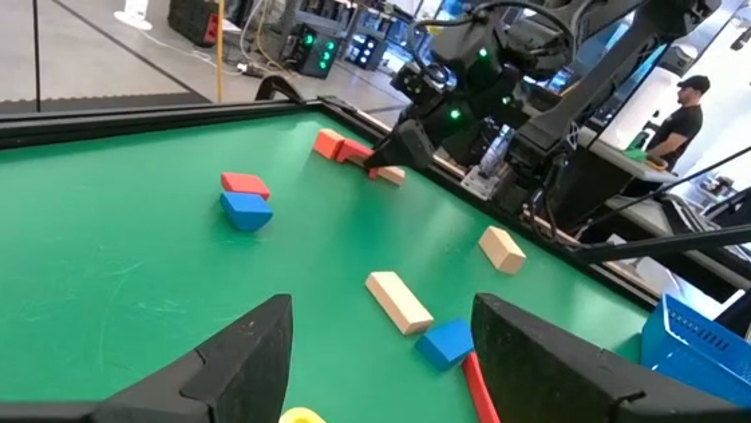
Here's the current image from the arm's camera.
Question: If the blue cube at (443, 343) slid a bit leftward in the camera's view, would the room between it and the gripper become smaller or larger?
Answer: smaller

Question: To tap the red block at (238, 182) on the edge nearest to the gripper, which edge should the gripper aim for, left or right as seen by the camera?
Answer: right

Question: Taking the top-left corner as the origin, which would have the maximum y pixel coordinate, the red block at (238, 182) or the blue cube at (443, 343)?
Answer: the blue cube

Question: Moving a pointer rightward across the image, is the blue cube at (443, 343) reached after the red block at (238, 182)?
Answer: yes

